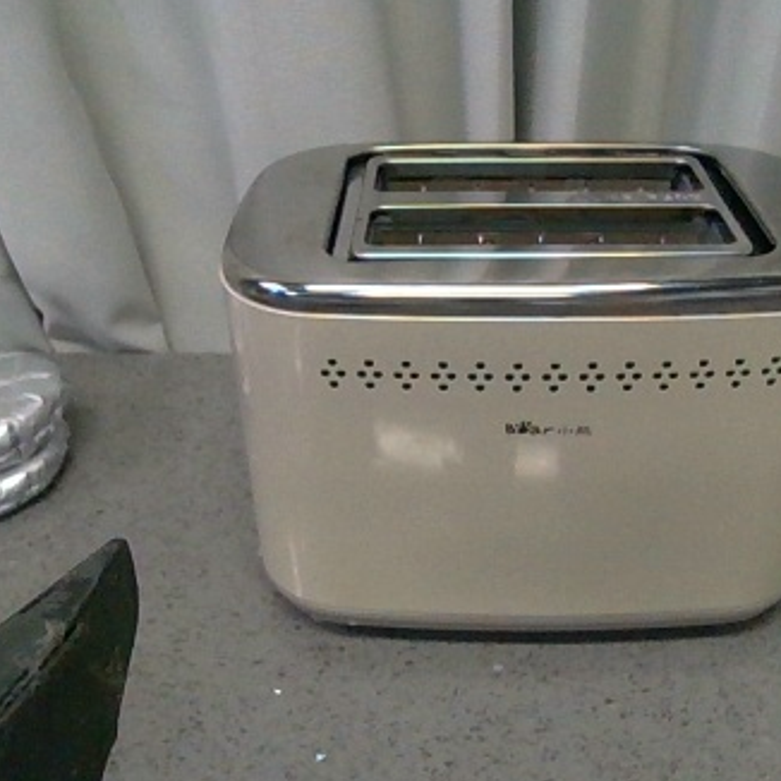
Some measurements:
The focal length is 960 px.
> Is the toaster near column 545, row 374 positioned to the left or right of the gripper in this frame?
Going by the photo, right.
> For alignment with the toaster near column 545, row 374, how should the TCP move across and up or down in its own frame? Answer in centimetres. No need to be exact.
It's 3 centimetres right and 11 centimetres down in the gripper's frame.
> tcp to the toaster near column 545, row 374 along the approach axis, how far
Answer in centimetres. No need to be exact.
Approximately 22 centimetres.
